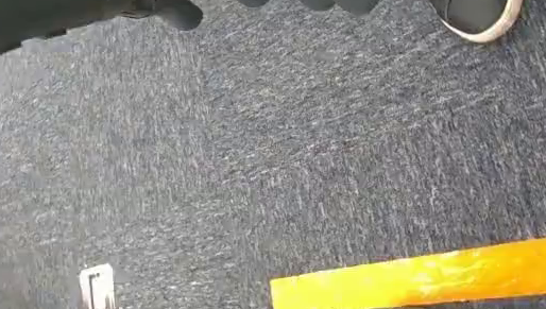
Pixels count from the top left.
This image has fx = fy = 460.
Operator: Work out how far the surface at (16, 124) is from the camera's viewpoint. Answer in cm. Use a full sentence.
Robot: The camera sees the surface at (16, 124) at a depth of 121.3 cm.
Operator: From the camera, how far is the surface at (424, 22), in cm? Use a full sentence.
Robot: Measured from the camera, the surface at (424, 22) is 56.4 cm away.
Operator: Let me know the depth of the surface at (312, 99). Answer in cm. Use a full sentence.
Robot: The surface at (312, 99) lies at roughly 65.9 cm from the camera.
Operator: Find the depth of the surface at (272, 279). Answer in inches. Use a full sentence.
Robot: Along the camera's viewing axis, the surface at (272, 279) is 27.2 in out.
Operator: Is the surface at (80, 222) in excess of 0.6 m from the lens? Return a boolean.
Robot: True
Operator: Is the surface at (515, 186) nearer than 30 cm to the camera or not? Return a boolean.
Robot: False
